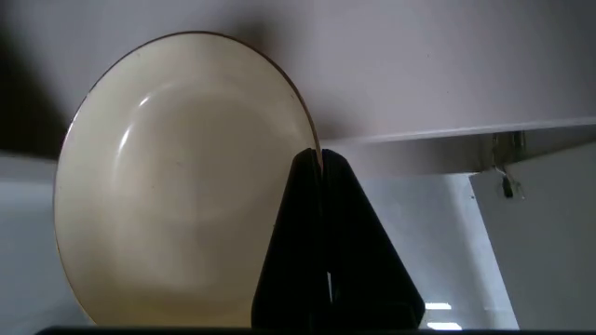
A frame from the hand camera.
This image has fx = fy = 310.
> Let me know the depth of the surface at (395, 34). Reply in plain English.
About 8.3 inches.
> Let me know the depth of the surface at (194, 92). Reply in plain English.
About 6.7 inches.
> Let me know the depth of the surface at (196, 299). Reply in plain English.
About 6.4 inches.
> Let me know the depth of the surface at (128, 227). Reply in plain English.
About 6.8 inches.
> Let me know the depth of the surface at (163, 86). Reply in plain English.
About 6.7 inches.
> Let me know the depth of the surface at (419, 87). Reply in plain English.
About 8.4 inches.
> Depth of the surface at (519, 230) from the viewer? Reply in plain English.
Around 14.7 inches.
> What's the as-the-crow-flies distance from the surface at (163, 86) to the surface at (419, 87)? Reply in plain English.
My estimate is 6.6 inches.
